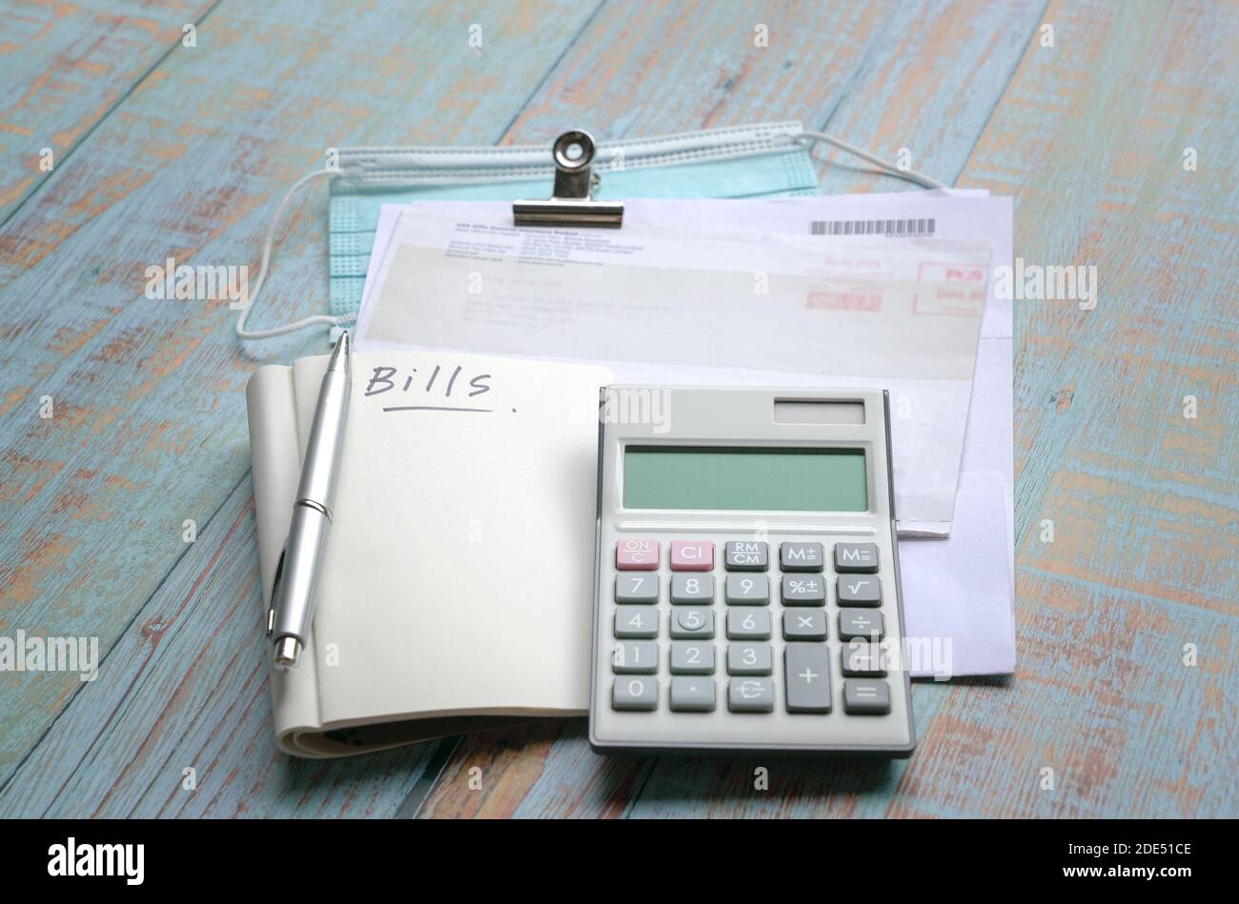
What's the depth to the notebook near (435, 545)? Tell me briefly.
Depth: 0.558 m.
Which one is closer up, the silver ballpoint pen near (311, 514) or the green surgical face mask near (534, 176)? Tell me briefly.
The silver ballpoint pen.
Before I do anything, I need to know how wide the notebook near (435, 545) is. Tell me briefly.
About 0.131 m, judging by the image.
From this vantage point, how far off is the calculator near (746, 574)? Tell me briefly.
About 0.545 m.
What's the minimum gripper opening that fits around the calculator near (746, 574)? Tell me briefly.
Probably around 0.118 m.
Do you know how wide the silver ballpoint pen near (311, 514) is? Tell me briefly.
About 0.012 m across.
